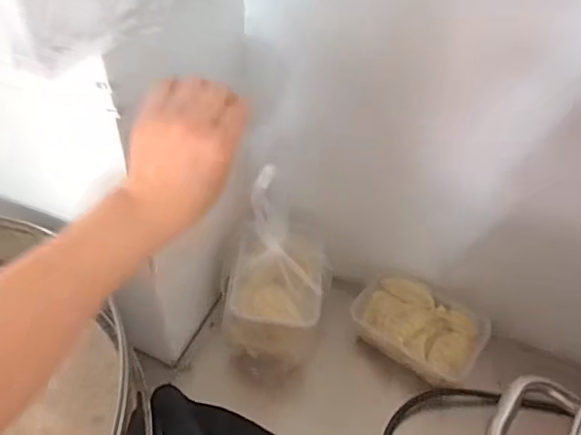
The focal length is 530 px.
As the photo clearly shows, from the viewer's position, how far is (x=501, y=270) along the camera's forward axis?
2.557 feet

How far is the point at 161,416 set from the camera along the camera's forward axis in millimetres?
679

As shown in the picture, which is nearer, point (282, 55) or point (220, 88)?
point (220, 88)

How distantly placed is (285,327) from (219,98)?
356 mm

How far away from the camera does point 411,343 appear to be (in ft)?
2.343

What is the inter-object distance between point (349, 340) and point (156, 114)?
1.810 ft

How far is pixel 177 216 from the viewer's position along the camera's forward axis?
1.257 feet

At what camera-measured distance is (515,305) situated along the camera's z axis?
77.3cm

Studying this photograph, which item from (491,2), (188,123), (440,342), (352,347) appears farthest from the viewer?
(352,347)

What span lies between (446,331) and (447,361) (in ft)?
0.163

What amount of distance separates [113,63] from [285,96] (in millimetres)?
215

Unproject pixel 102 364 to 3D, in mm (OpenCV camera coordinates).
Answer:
(-208, 162, 582)

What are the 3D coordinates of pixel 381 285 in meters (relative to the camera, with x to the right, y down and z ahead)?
(0.134, 0.099, 0.790)

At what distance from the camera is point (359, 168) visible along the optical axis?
71.0 centimetres

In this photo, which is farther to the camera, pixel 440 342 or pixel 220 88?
pixel 440 342

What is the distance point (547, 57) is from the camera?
62.1cm

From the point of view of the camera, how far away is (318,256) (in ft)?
2.429

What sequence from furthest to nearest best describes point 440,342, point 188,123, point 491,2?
point 440,342 > point 491,2 > point 188,123

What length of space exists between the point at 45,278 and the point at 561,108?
58.9cm

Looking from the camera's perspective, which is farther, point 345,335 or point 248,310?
point 345,335

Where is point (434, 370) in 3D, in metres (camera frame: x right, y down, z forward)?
(0.184, 0.195, 0.699)

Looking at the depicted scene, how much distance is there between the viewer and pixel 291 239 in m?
0.733

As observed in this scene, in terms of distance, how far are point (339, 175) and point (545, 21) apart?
29.6cm
